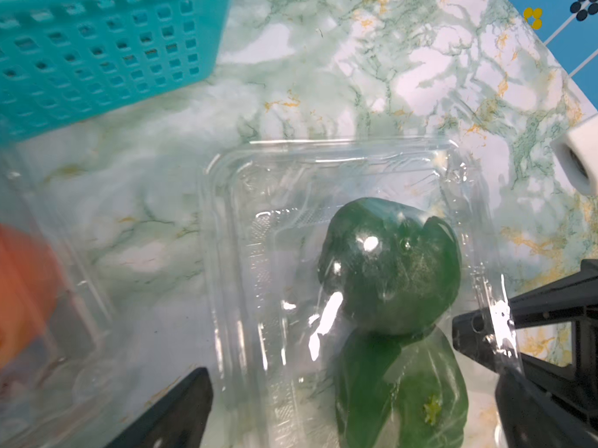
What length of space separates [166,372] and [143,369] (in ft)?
0.04

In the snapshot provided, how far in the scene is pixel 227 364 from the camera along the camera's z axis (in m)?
0.18

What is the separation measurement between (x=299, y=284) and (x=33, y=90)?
16.4cm

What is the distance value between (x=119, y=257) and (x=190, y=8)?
13.0cm

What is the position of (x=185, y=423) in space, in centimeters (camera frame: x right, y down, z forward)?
(-3.1, 5.4, 9.2)

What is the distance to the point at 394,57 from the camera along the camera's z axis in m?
0.26

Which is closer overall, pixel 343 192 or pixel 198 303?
pixel 198 303

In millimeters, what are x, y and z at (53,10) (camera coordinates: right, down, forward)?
(-90, -75, 126)

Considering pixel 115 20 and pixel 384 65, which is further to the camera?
pixel 384 65

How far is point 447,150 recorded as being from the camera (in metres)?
0.24

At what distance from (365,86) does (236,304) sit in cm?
19.5

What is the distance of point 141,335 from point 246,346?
0.06 metres

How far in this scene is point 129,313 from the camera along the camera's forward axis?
0.18 meters

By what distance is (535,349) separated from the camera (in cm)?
20.5

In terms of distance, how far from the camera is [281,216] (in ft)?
0.67

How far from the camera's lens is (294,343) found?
185mm

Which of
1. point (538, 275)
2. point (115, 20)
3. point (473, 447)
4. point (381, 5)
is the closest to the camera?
point (115, 20)

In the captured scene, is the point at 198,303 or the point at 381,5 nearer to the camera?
the point at 198,303

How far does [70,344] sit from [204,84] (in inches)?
6.54

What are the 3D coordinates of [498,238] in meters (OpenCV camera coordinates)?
(0.173, 0.012, 0.228)

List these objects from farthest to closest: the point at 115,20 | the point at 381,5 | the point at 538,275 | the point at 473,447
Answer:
the point at 381,5 → the point at 538,275 → the point at 473,447 → the point at 115,20

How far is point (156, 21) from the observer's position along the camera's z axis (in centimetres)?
15.4

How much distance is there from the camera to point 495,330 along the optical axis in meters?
0.13
